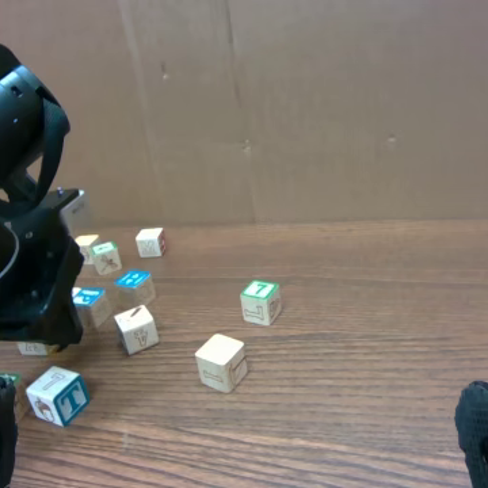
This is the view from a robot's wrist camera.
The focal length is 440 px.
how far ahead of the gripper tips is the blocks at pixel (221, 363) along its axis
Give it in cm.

19.7 cm.

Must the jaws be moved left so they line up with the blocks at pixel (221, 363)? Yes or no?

Yes.

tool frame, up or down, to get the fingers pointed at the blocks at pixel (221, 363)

Down.

